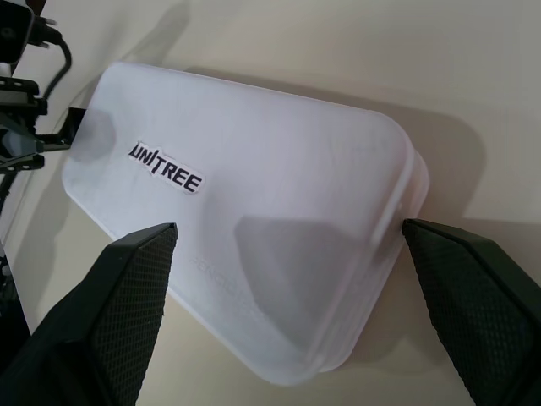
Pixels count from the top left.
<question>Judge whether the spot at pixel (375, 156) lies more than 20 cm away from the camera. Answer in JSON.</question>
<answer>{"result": false}</answer>
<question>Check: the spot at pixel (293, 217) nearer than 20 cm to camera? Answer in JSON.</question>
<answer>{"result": true}</answer>
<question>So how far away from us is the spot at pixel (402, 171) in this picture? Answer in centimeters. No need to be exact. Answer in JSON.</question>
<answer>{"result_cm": 9}</answer>
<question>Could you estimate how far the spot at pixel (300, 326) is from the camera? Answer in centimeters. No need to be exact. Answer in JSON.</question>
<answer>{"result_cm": 9}</answer>
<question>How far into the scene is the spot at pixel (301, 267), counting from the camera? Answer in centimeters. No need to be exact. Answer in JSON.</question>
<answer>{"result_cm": 10}</answer>
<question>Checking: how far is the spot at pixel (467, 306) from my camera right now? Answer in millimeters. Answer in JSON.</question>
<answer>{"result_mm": 71}</answer>
